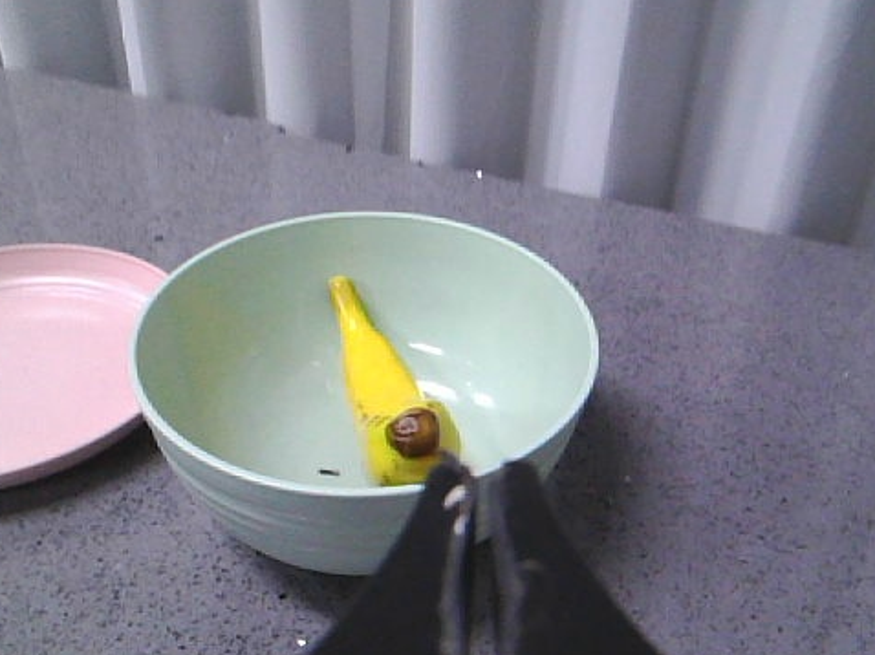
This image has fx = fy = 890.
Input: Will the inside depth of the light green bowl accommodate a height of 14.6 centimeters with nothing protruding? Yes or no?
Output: no
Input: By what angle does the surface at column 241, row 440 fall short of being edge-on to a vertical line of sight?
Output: 41 deg
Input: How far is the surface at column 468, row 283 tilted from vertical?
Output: 14 deg
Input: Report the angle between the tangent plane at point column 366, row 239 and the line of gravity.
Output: 16 deg
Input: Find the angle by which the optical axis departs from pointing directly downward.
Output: 54 deg
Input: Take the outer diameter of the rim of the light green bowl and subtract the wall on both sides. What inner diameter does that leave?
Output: 18.6 centimeters
